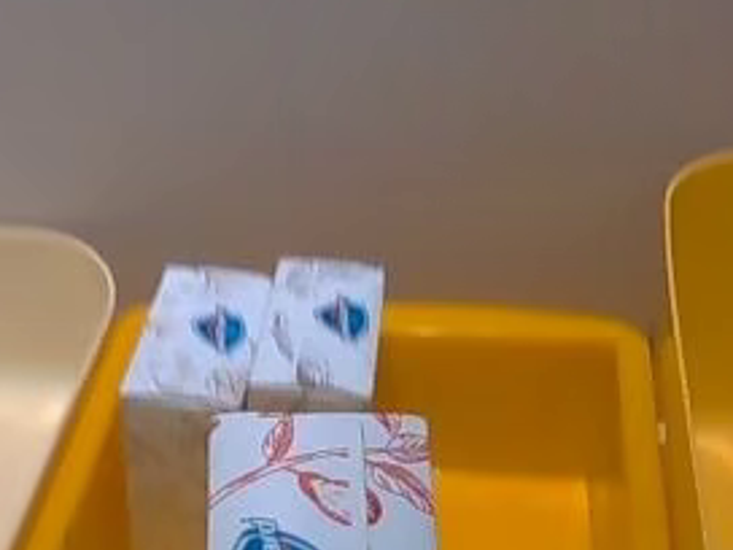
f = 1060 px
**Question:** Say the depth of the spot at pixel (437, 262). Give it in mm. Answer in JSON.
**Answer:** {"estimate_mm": 397}

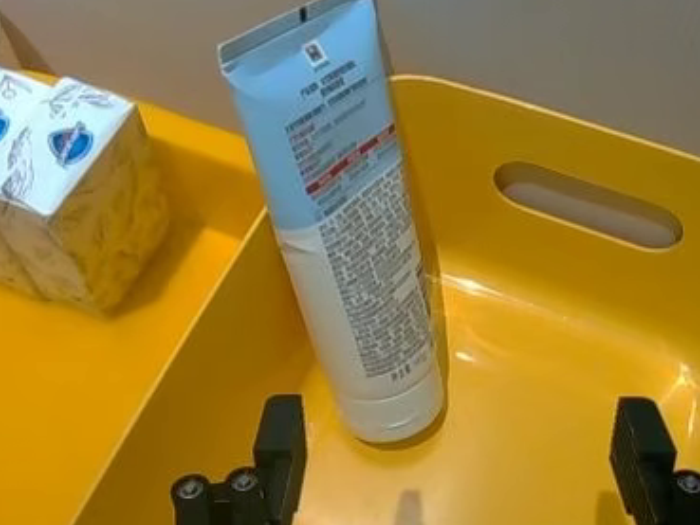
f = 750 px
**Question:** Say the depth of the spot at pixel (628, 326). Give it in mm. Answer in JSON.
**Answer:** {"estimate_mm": 348}

